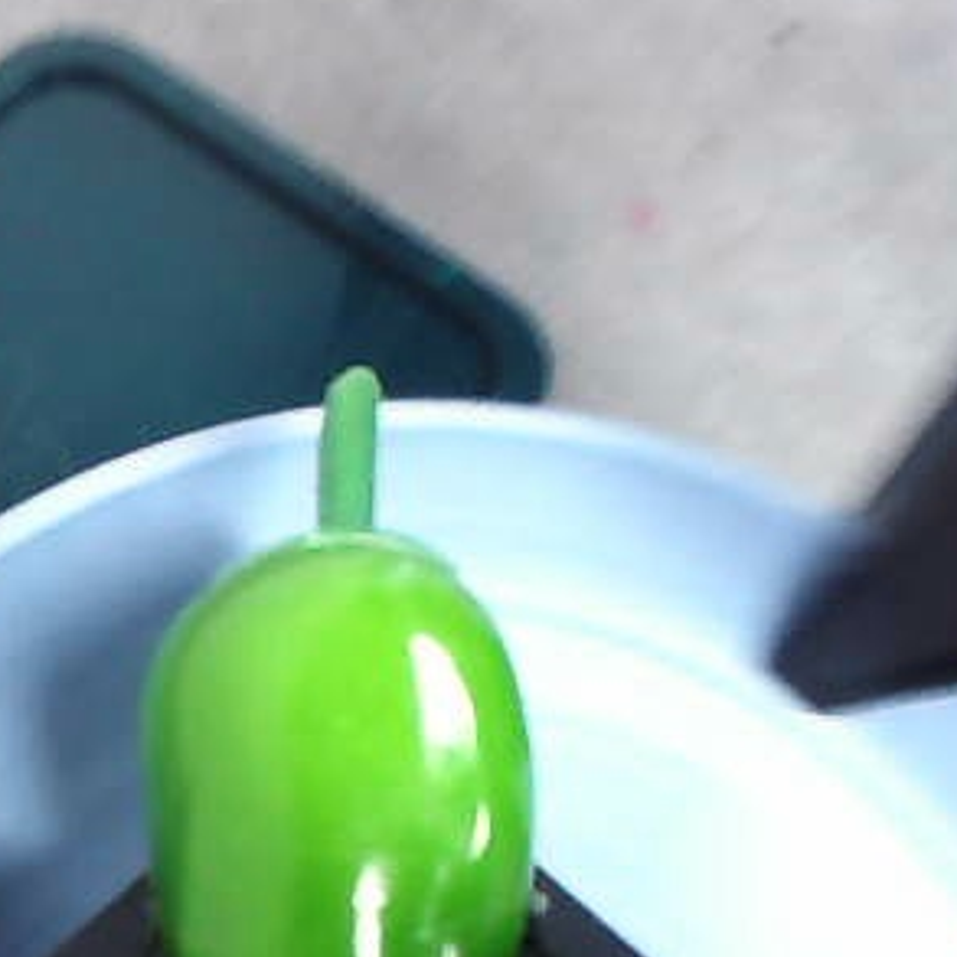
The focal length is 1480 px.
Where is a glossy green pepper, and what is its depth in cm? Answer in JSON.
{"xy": [338, 749], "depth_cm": 11.1}
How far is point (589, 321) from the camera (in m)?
0.376
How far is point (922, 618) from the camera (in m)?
0.198
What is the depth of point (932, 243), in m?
0.404
